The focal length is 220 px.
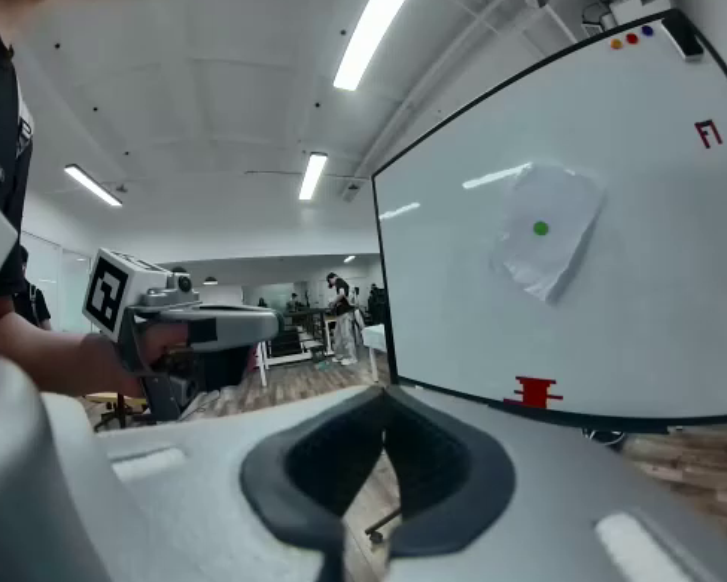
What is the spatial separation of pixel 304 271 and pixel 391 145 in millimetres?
3129

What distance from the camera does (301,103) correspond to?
2458 millimetres

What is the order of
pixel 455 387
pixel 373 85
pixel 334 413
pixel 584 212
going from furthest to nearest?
pixel 373 85
pixel 455 387
pixel 584 212
pixel 334 413

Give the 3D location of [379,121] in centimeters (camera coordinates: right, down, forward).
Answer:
(19.4, -260.4, 290.4)

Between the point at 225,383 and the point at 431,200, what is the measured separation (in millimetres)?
738

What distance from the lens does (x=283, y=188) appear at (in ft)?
13.468

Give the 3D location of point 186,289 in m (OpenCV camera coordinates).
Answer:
(-0.191, 0.001, 0.213)

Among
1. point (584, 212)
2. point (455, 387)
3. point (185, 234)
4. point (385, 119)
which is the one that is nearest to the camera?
point (584, 212)

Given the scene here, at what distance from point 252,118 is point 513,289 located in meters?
3.867

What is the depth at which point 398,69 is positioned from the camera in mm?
1948

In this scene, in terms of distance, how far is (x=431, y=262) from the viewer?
0.732 metres

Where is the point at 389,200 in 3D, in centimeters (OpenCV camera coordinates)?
(10.5, -37.9, 88.5)

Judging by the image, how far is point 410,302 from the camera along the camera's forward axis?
833mm

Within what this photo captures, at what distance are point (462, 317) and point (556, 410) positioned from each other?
0.366 metres

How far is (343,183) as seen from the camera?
4.525 m

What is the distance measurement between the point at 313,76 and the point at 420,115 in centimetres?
158.7

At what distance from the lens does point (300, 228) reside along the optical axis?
14.285 ft

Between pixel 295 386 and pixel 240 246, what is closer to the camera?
pixel 295 386

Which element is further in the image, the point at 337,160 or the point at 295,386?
the point at 337,160

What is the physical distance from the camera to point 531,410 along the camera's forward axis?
46.9cm

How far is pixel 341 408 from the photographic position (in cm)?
9.0

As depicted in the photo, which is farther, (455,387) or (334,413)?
(455,387)

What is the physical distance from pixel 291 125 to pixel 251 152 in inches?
38.73
